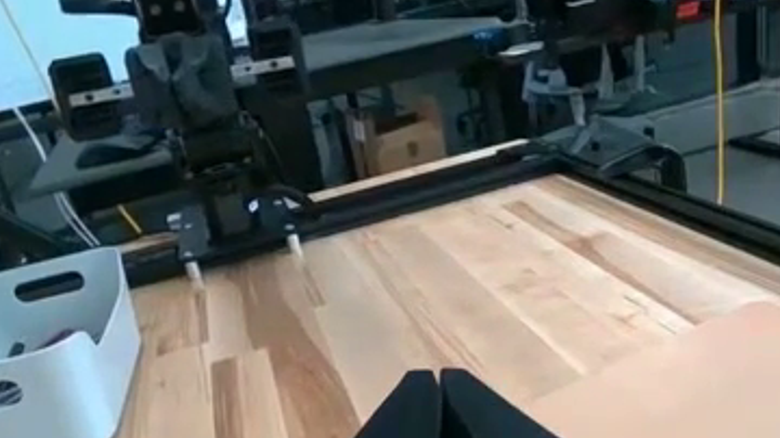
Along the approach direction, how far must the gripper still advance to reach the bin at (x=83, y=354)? 297 millimetres
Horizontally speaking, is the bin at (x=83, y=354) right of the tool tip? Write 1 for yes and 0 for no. 0
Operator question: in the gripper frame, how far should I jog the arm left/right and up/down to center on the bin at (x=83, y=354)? left: 196 millimetres / down: 145 millimetres
